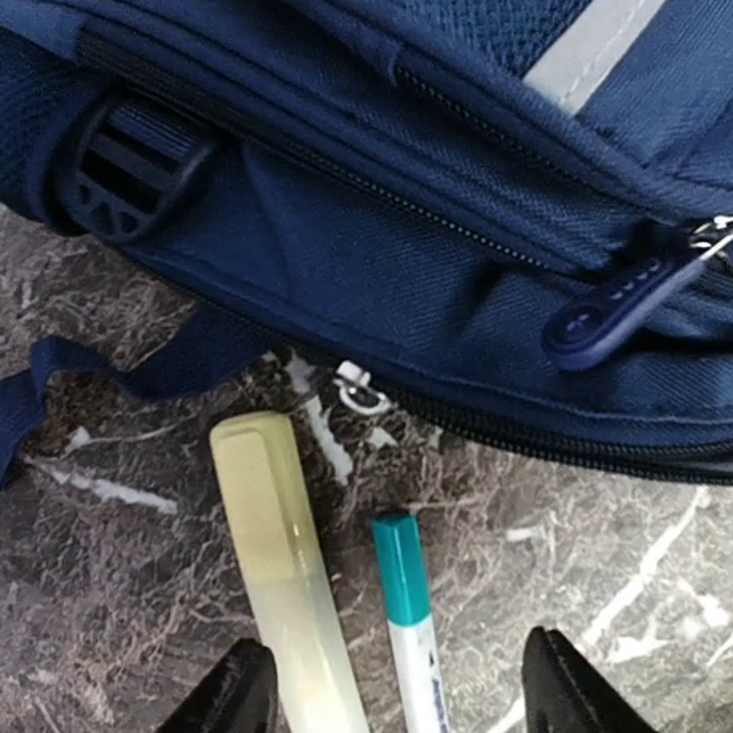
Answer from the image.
Q: Would the bag seen at 587,225 have to move rightward in the picture to reach its centre?
(A) yes
(B) no
A: B
Q: After a top-bottom mirror of this image, would the part of the bag seen at 587,225 sit in the left or right half?
(A) left
(B) right
A: B
